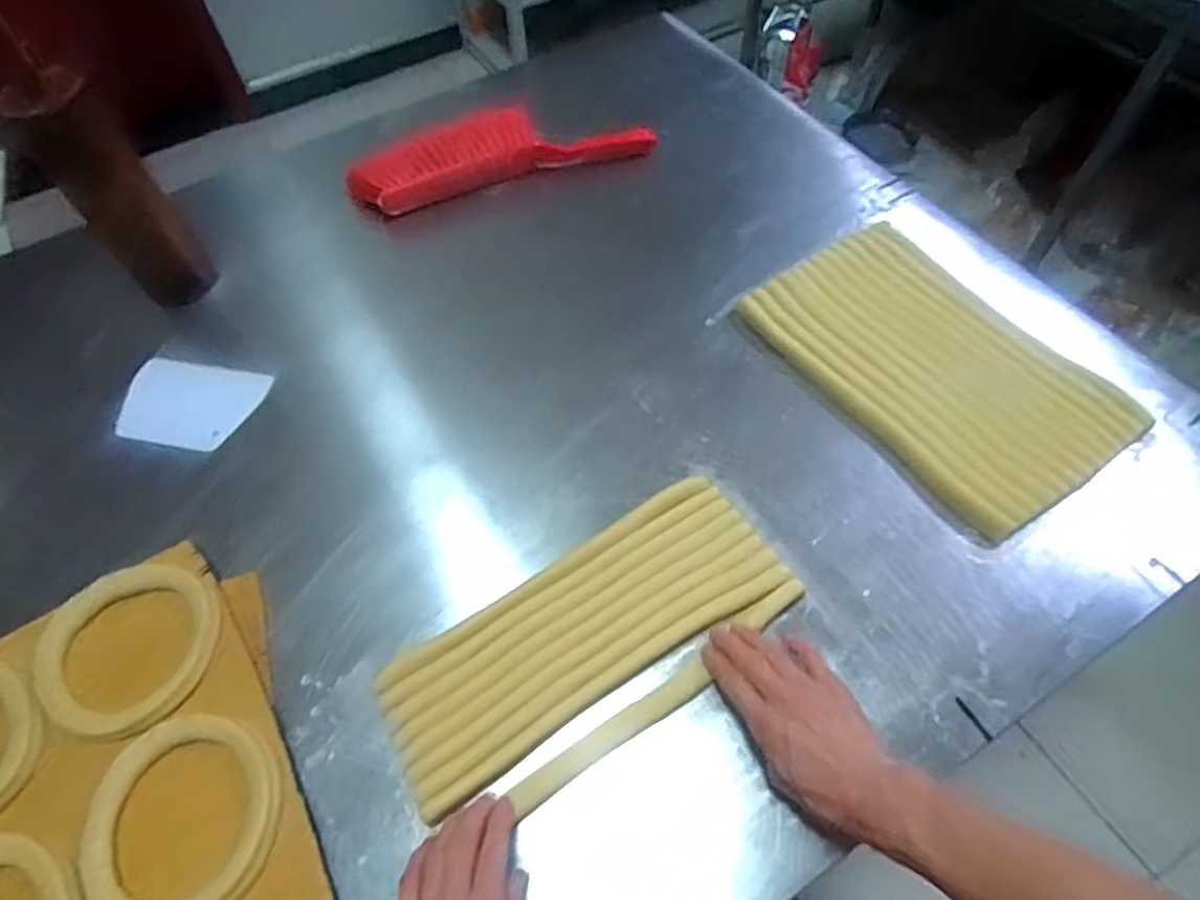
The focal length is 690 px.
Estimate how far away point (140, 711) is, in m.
0.574
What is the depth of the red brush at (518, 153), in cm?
90.9
